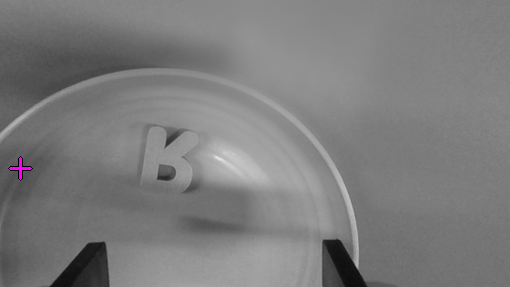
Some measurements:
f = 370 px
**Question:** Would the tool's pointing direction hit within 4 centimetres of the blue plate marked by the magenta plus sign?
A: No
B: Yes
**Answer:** A

